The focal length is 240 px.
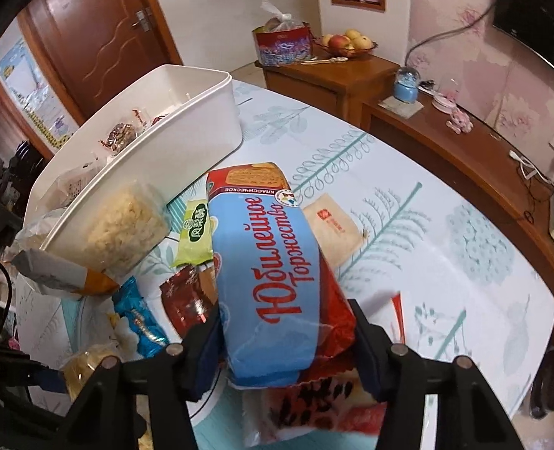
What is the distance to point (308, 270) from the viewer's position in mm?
103

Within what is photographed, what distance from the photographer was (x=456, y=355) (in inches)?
4.55

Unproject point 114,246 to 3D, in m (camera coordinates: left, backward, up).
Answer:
(0.145, -0.172, -0.016)

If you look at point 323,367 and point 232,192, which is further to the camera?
point 232,192

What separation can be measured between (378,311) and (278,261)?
9.4 centimetres

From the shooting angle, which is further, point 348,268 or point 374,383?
point 348,268

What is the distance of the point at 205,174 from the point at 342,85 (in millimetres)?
631

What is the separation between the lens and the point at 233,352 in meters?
0.079

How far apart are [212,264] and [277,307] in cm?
10.0

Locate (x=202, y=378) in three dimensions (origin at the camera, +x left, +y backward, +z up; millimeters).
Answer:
(27, -66, -53)

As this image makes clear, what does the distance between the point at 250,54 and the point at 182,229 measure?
2.225 metres

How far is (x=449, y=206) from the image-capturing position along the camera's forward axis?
17.8 centimetres

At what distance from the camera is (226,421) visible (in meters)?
0.123

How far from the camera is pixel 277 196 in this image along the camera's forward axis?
0.140 metres

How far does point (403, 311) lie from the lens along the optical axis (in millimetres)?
144

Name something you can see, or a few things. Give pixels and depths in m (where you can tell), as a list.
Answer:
- blue biscuit pack (266,277): 0.100 m
- clear puff bag (126,224)
- white bin (193,131): 0.199 m

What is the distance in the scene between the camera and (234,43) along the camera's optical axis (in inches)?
61.73
